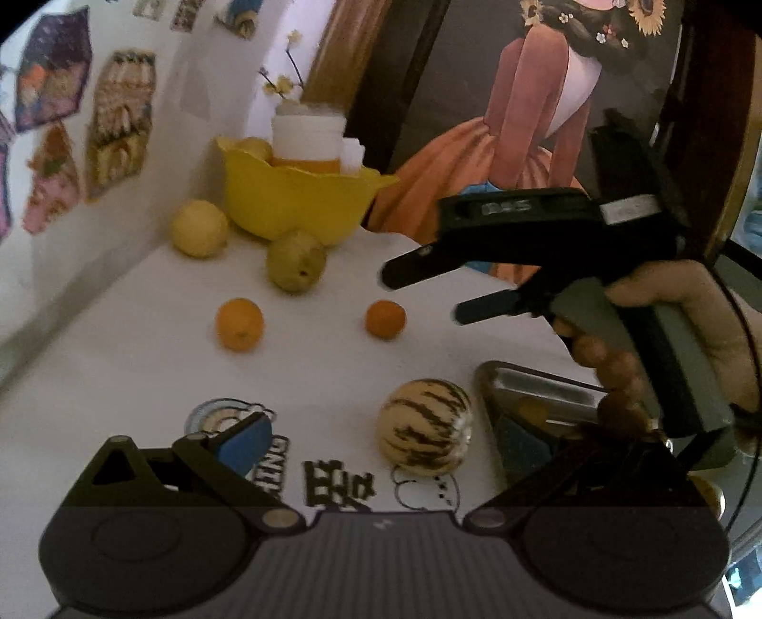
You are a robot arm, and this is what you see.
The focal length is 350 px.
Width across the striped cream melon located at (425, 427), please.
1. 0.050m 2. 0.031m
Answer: 1
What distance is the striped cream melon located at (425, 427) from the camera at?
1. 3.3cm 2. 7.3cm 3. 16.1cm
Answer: 3
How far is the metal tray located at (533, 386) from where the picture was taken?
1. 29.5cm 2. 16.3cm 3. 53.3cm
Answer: 1
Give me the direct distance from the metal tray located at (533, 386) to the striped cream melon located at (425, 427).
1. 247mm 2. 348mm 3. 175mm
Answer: 3
